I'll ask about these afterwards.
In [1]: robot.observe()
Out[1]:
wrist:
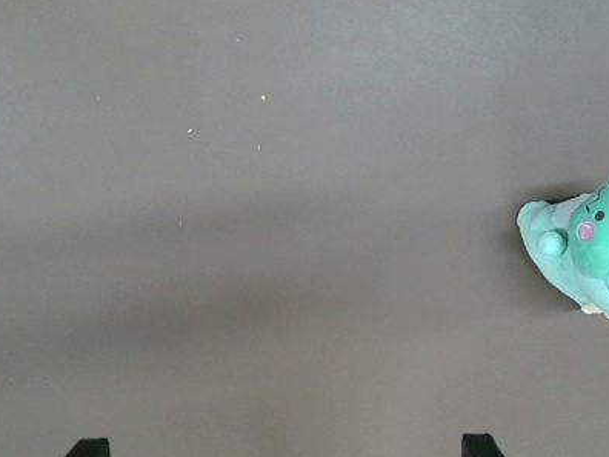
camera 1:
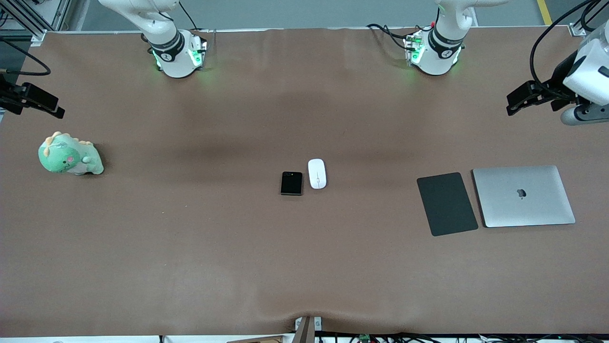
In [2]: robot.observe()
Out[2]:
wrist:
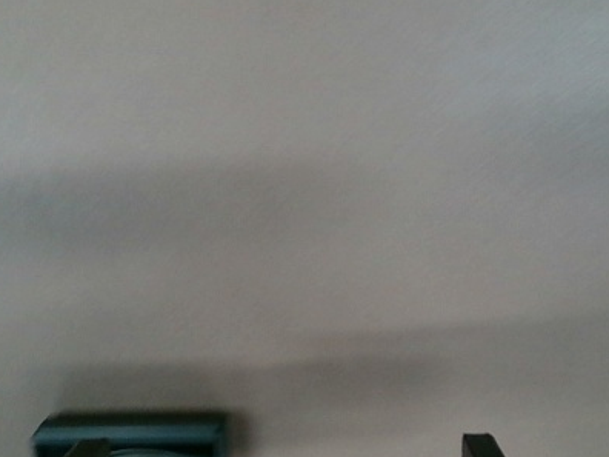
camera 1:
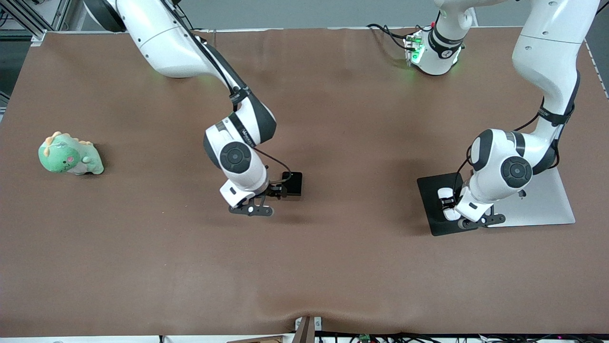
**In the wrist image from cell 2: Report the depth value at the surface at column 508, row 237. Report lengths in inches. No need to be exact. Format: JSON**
{"answer_in": 8}

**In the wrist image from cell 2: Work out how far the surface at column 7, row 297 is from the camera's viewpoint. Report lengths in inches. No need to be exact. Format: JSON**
{"answer_in": 9}

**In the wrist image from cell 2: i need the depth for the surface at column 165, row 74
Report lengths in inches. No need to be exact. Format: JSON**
{"answer_in": 8}

